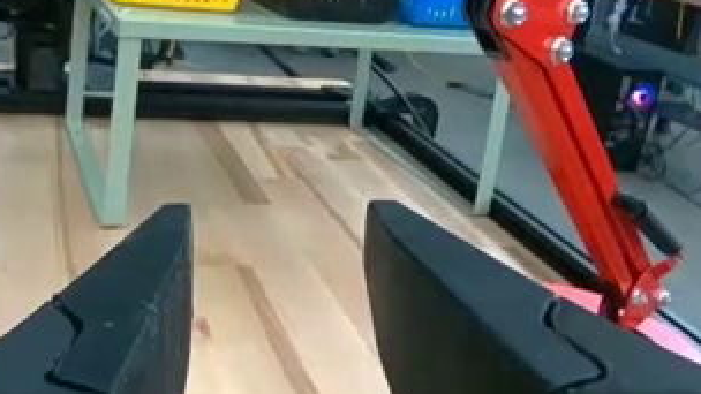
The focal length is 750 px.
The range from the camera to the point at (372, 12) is 57.9 cm.
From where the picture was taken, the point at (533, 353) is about 7.1 cm away.
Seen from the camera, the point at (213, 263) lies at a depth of 50.4 cm.
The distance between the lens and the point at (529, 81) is 27.2 cm.
